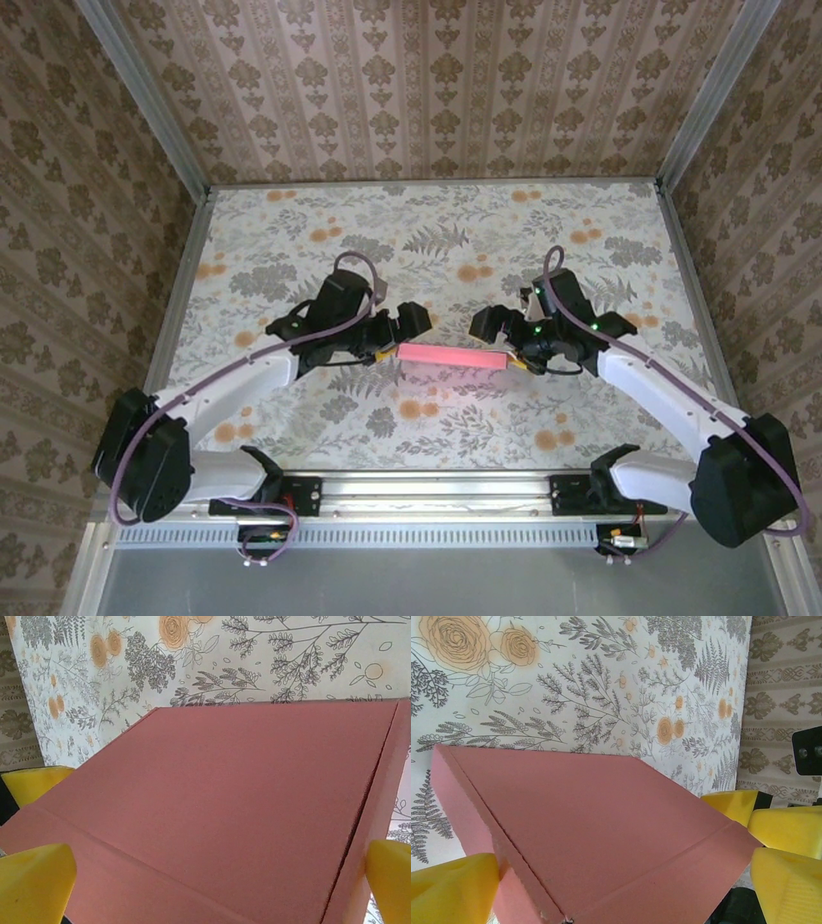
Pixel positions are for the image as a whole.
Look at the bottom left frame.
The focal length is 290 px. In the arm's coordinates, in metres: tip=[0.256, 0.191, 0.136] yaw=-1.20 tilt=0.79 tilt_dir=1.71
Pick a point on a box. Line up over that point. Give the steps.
Box: pixel (229, 812)
Spot straight below the gripper: (246, 837)
Gap right in the picture ~ -0.016 m
Gap up in the picture ~ 0.000 m
Picture right, in the arm's axes = (cos(yaw), sin(yaw)) = (cos(-1.20), sin(-1.20)) = (0.362, -0.932)
Picture up, in the arm's axes = (-sin(yaw), cos(yaw)) = (0.932, 0.362)
Move = gap right * picture right + gap up * picture up = -0.016 * (0.362, -0.932) + 0.000 * (0.932, 0.362) = (-0.006, 0.015) m
New position = tip + move = (0.256, 0.191) + (-0.006, 0.015) = (0.250, 0.206) m
Distance to move = sqrt((-0.006)**2 + 0.015**2) = 0.016 m
Lined up to begin with (within 0.02 m)? 0.016 < 0.02, so yes
